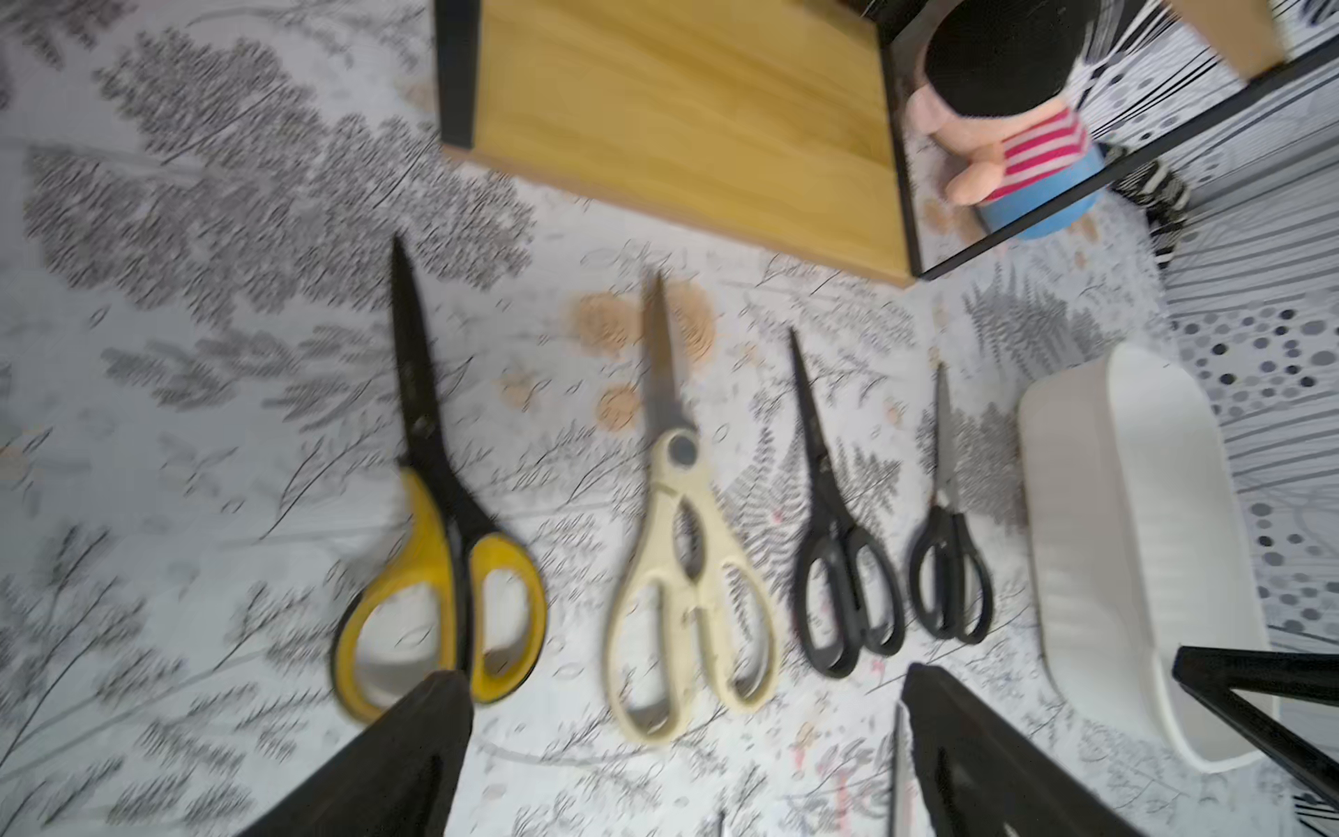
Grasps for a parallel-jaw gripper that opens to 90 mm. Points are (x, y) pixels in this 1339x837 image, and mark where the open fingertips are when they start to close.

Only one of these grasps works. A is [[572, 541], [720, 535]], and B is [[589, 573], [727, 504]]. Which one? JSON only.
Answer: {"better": "B", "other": "finger_hits_object"}

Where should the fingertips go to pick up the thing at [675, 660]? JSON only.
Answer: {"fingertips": [[624, 479], [734, 500]]}

